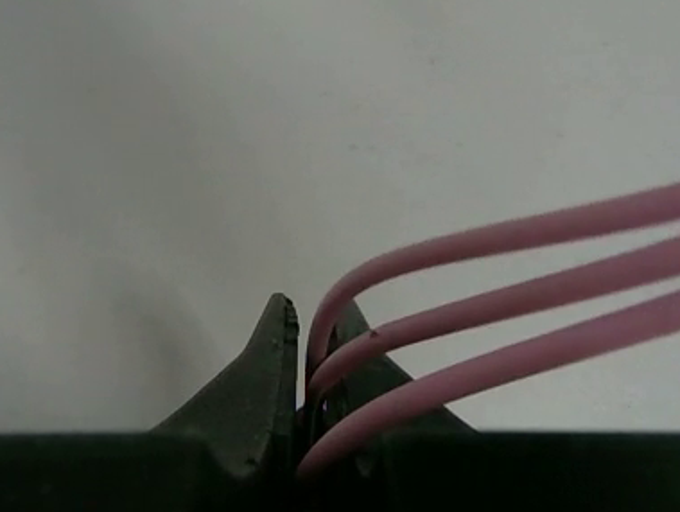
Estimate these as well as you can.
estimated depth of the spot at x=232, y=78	26.6cm
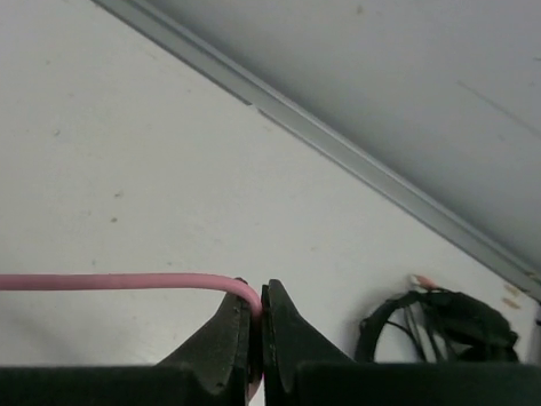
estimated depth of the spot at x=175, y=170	49.1cm
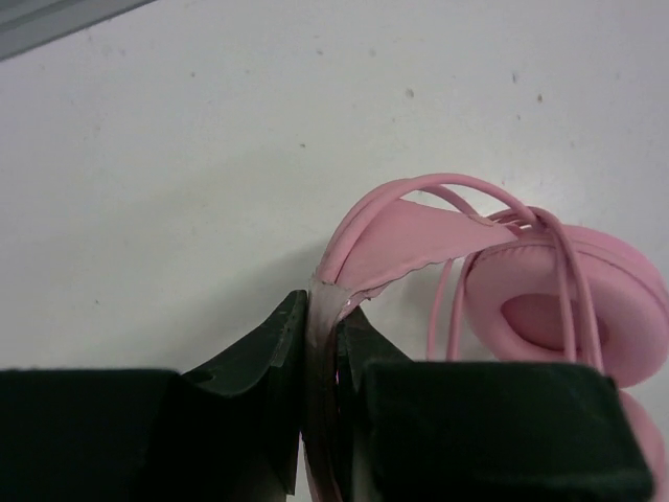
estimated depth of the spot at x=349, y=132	33.1cm
